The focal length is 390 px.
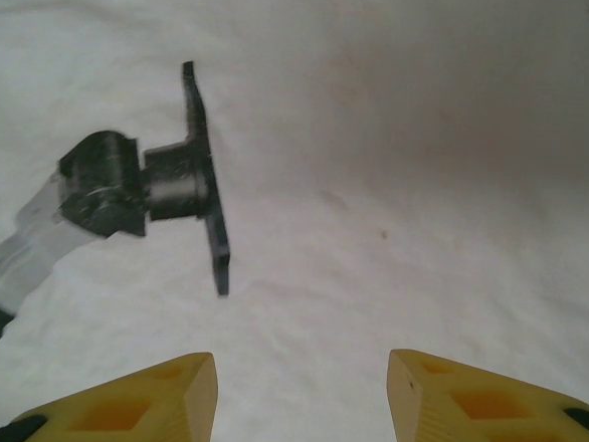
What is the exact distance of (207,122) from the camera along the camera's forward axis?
0.199 m

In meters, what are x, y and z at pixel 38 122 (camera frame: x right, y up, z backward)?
(-0.155, 0.060, -0.236)

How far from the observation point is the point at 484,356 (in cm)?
16.0

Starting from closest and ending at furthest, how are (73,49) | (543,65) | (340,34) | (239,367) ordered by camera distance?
(543,65) → (340,34) → (239,367) → (73,49)

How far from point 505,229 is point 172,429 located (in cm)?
14.3

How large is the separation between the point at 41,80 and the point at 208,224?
0.143 m

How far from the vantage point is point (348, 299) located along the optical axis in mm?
178

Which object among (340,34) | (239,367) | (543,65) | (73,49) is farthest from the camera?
(73,49)

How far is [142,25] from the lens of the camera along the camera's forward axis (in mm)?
210

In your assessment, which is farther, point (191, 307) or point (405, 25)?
point (191, 307)

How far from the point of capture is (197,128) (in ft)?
0.656

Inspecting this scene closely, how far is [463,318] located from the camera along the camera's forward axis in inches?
6.40

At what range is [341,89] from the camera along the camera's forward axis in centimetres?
17.7

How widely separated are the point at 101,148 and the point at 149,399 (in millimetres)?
186

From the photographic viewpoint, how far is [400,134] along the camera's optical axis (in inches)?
6.64

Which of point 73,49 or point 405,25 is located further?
point 73,49

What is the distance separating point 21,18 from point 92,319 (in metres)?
0.189

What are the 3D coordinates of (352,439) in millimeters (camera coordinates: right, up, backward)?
(27, -100, -179)

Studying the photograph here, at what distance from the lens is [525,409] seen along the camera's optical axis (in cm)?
6.4

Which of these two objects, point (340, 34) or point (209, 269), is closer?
point (340, 34)

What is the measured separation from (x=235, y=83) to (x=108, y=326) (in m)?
0.152

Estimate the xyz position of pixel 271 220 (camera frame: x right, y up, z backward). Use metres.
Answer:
(-0.011, 0.000, -0.189)

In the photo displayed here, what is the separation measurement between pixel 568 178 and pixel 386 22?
0.098 m
